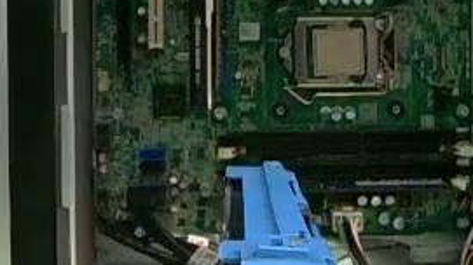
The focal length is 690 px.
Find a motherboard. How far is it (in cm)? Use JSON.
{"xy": [273, 23], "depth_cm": 44.7}
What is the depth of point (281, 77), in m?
0.447
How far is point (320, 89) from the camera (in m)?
0.447
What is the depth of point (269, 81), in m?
0.447
